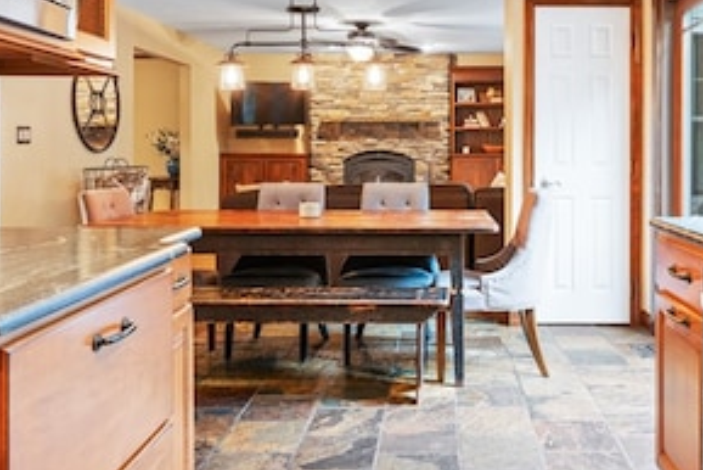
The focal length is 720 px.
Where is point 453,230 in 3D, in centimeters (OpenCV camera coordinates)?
(48, -3, 333)

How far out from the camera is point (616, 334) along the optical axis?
14.3 feet

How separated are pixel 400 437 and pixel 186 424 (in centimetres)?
96

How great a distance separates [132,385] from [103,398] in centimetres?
15

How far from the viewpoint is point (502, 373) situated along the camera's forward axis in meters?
3.66

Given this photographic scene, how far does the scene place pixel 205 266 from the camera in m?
6.85

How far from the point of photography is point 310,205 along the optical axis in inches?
154

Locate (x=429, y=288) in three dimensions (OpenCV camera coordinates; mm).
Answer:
(387, 248, 3494)

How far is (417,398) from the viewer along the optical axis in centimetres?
331

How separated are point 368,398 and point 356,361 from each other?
1.95 feet

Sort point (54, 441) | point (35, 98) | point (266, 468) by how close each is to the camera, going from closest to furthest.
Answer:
1. point (54, 441)
2. point (266, 468)
3. point (35, 98)

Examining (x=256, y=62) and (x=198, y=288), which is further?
(x=256, y=62)

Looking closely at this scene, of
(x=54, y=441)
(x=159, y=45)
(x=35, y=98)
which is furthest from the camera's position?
(x=159, y=45)

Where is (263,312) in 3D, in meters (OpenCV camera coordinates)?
(-0.38, 0.34, 3.38)

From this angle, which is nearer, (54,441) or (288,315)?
(54,441)

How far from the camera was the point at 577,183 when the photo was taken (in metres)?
4.48

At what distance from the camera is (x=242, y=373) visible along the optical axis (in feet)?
12.6

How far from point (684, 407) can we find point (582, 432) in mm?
998

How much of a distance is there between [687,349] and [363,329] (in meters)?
2.79

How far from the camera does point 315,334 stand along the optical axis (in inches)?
182

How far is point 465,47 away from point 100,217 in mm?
6111

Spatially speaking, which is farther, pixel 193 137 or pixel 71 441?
pixel 193 137

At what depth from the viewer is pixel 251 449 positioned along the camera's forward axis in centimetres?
290
